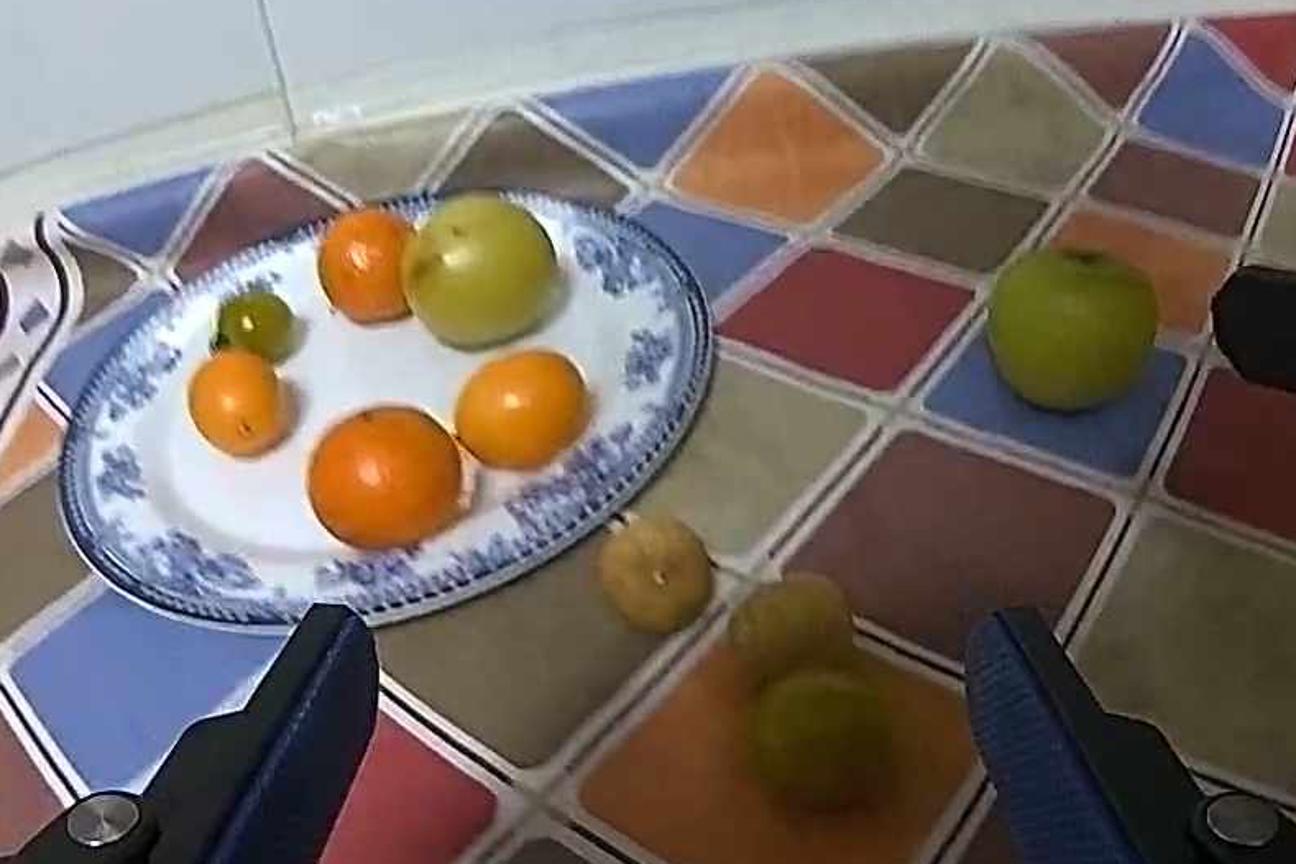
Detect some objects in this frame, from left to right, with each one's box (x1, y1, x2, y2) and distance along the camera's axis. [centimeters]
1. blue and white plate: [59, 192, 713, 626]; 26.5 cm
2. orange fruit: [187, 350, 289, 458]; 28.4 cm
3. green lime: [214, 289, 297, 361]; 32.5 cm
4. orange fruit: [307, 406, 463, 552]; 24.2 cm
5. orange fruit: [317, 209, 412, 324]; 33.1 cm
6. green apple: [402, 192, 557, 348]; 30.6 cm
7. orange fruit: [455, 350, 590, 470]; 27.0 cm
8. green lime: [752, 667, 895, 813]; 18.3 cm
9. green apple: [986, 246, 1158, 412]; 25.8 cm

